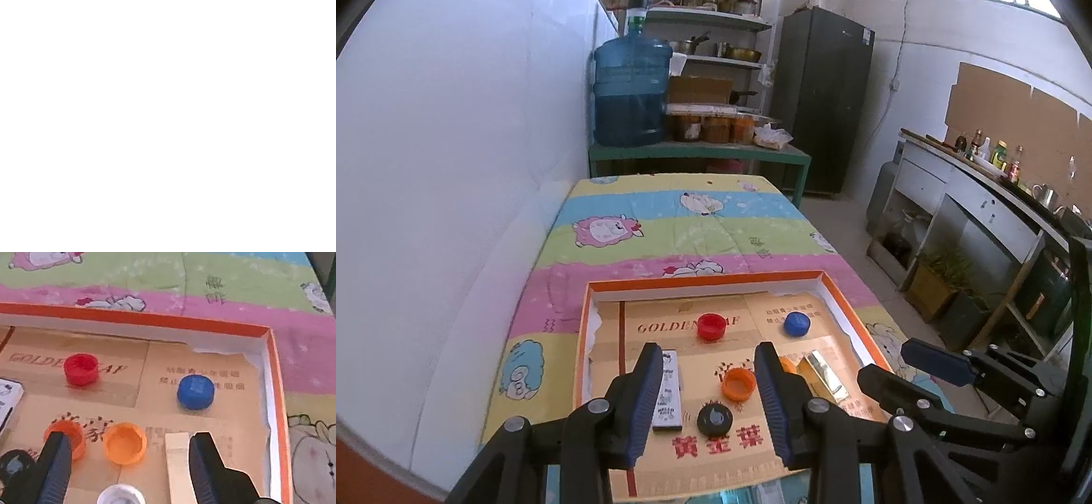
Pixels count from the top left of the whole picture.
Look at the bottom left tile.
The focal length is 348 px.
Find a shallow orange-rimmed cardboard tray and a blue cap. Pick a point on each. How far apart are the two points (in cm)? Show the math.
Shallow orange-rimmed cardboard tray: pixel (269, 360), depth ≈ 28.6 cm
Blue cap: pixel (196, 391), depth ≈ 26.9 cm
Difference in the image plane ≈ 7.3 cm
Depth difference = 28.6 - 26.9 = 1.7 cm
Total distance = √(difference in the image plane² + depth difference²) = √(7.3² + 1.7²) = 7.5 cm
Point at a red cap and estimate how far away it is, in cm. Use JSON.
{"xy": [82, 368], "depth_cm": 30.7}
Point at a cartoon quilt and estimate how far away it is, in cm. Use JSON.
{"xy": [173, 259], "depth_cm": 46.7}
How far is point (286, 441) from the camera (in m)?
0.213
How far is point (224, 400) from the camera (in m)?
0.277
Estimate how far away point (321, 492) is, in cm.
21.3
